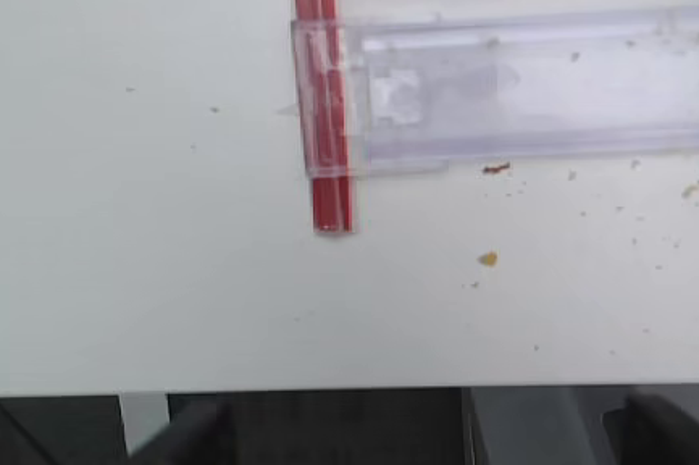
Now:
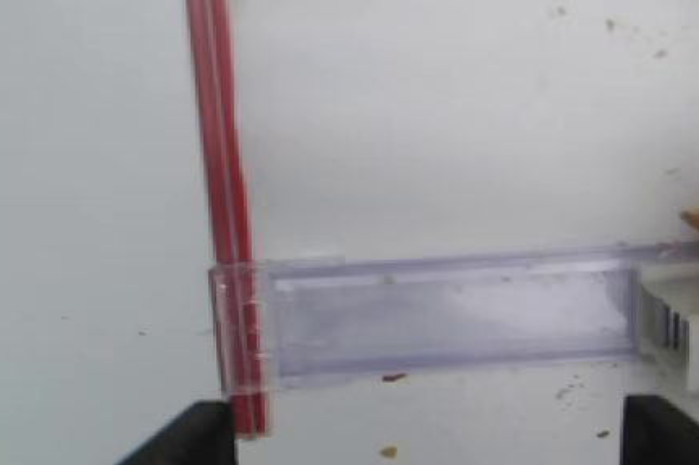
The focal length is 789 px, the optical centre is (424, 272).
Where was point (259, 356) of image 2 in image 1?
[345, 134]
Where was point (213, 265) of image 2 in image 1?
[294, 19]
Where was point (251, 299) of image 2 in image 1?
[335, 64]
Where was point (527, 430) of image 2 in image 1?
[645, 233]
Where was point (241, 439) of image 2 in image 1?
[323, 238]
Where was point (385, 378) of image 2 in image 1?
[486, 170]
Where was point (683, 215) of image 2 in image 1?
out of view
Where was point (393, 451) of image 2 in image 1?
[492, 258]
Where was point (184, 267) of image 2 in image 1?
[262, 24]
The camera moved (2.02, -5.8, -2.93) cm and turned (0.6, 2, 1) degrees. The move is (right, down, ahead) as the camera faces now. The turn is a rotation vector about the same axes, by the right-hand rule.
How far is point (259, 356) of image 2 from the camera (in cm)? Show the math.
In image 1: (345, 134)
Lens distortion: small
With the camera's turn undone = (345, 134) rotated by (-0.6, -2, -1) degrees = (315, 144)
Disparity in y = 144 - 356 = -212 px
Pixels from centre = 144 - 272 = -128 px
Depth = (focal length · move down - pixels from centre · move ahead) / disparity = (789 · (-5.8) - (-128) · (-2.93)) / (-212) = (-4576.2 - 375.04) / (-212) = -4951.24 / (-212) = 23.4 cm
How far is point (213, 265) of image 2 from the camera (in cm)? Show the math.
In image 1: (294, 19)
Lens distortion: small
With the camera's turn undone = (294, 19) rotated by (-0.6, -2, -1) degrees = (262, 29)
Disparity in y = 29 - 265 = -236 px
Pixels from centre = 29 - 272 = -243 px
Depth = (focal length · move down - pixels from centre · move ahead) / disparity = (789 · (-5.8) - (-243) · (-2.93)) / (-236) = (-4576.2 - 711.99) / (-236) = -5288.19 / (-236) = 22.4 cm
